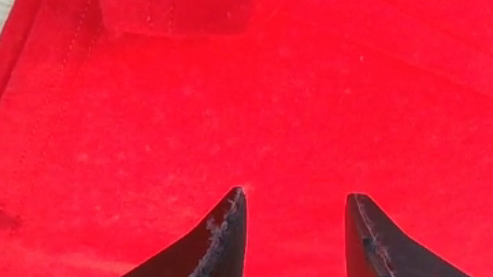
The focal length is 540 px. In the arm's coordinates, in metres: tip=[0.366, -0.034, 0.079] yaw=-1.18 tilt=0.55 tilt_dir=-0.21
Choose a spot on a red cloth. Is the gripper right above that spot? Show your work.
Red cloth: at (463, 13)
Where the gripper would land: (242, 112)
Offset right in the picture ≈ 0.091 m
Offset up in the picture ≈ 0.033 m
Picture right, in the arm's axes = (cos(yaw), sin(yaw)) = (cos(-1.18), sin(-1.18)) = (0.381, -0.925)
Picture up, in the arm's axes = (-sin(yaw), cos(yaw)) = (0.925, 0.381)
Move = offset right · picture right + offset up · picture up = 0.091 · (0.381, -0.925) + 0.033 · (0.925, 0.381) = (0.065, -0.072) m
New position = tip + move = (0.366, -0.034) + (0.065, -0.072) = (0.431, -0.106) m
Length of the move = √(0.065² + (-0.072)²) = 0.097 m
Lined up (within 0.02 m)? 0.097 ≥ 0.02, so no
